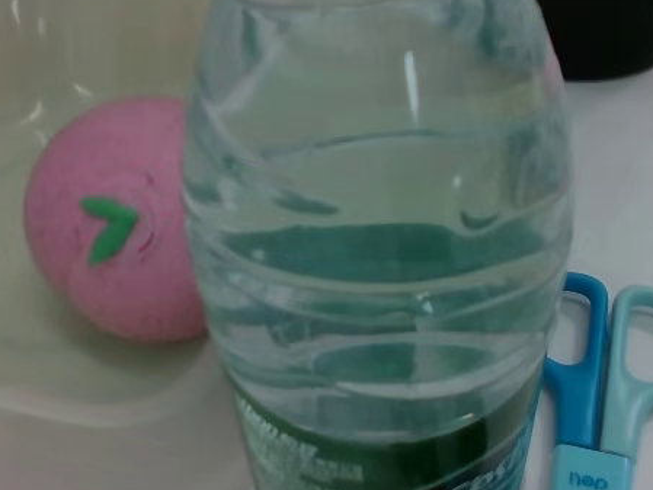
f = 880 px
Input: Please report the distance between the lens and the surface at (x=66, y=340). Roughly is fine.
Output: 26 centimeters
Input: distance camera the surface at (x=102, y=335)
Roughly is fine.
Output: 26 centimeters
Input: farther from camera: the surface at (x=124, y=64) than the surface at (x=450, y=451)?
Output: yes
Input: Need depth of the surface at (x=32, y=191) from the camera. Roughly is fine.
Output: 24 centimeters
